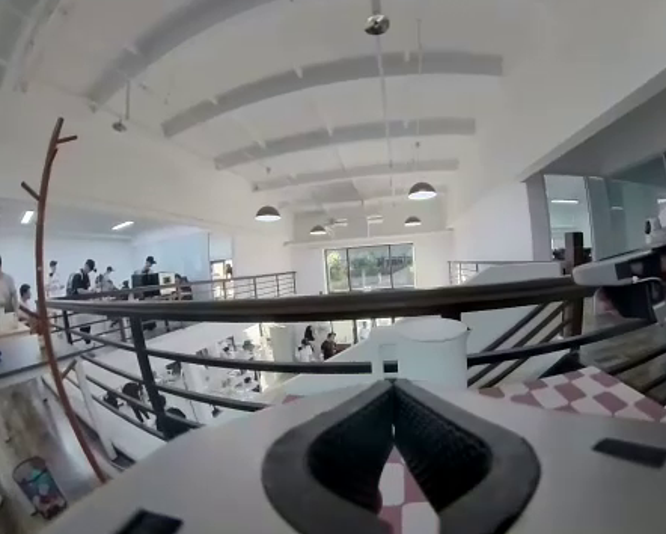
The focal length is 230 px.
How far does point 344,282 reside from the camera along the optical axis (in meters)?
7.123

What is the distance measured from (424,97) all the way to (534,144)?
1958 mm

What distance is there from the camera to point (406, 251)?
6.616 metres

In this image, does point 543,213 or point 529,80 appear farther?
point 543,213

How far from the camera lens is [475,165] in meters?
4.005

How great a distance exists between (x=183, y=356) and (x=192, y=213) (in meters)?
4.669

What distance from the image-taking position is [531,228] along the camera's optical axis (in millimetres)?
2472

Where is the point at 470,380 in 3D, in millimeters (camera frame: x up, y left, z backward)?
(-1184, -1343, -1884)

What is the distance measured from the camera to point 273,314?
731 mm

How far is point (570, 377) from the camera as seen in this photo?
15.13 inches

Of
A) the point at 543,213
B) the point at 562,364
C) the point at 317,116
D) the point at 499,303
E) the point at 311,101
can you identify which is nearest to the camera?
the point at 499,303

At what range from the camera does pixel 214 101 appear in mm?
3234

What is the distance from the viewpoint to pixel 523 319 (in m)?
1.710

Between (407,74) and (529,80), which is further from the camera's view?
(407,74)

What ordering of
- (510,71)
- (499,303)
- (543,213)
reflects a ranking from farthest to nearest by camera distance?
(543,213) > (510,71) > (499,303)

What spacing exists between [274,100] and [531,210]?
170.12 inches

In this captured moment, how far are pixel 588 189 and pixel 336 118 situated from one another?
4.570m

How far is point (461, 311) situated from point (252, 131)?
4.945 m

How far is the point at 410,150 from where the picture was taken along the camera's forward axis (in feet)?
15.094

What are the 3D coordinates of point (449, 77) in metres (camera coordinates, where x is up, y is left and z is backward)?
(2.801, -1.540, -2.440)

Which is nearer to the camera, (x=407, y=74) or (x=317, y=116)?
(x=407, y=74)

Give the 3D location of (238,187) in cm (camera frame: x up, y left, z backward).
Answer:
(202.5, 250.3, -580.8)

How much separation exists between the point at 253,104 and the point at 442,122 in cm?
341.1
